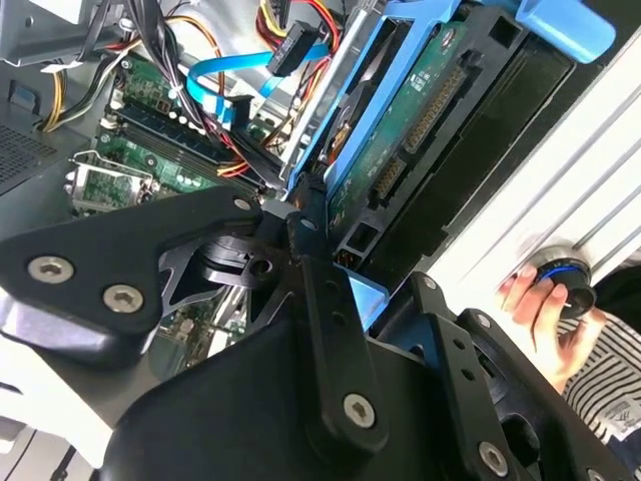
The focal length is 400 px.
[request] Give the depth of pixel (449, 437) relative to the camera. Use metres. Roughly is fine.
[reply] 0.07 m
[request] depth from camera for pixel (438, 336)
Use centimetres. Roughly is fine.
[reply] 9 cm
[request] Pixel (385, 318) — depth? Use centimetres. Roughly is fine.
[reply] 12 cm
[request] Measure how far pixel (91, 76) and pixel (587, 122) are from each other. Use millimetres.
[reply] 443 mm
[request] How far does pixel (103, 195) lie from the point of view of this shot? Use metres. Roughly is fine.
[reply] 0.39 m
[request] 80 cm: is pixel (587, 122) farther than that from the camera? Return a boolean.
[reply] false
